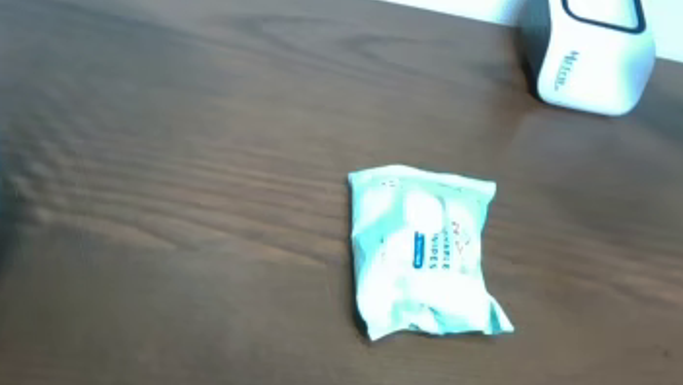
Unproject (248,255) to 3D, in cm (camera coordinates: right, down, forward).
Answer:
(-4.5, 3.2, 31.6)

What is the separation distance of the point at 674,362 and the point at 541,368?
0.08 metres

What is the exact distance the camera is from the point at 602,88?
48.1 centimetres

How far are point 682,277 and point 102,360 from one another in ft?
1.06

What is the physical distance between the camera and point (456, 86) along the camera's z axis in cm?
49.3

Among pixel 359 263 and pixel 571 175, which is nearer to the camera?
pixel 359 263

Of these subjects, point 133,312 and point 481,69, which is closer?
point 133,312

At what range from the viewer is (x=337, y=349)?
0.924 feet

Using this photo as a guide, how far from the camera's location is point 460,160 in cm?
41.6

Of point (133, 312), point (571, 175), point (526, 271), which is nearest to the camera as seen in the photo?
point (133, 312)

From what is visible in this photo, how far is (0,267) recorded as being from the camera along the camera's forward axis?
284 mm

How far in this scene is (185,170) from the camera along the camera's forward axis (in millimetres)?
357

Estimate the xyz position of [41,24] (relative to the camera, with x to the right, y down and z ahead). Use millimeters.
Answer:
(-196, -110, 441)

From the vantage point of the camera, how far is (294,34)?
1.650ft

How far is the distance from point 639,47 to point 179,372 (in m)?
0.40

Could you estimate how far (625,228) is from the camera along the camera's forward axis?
39.5cm

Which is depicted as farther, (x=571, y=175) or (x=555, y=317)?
(x=571, y=175)

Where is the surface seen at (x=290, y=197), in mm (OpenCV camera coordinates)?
(-27, 3, 356)

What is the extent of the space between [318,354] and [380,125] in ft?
0.64

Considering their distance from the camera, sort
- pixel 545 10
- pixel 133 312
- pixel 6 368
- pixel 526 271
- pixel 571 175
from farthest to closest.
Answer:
pixel 545 10 > pixel 571 175 > pixel 526 271 > pixel 133 312 > pixel 6 368

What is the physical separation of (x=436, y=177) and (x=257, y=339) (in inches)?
5.33

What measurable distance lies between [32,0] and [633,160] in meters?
0.44

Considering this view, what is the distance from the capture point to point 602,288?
346 mm
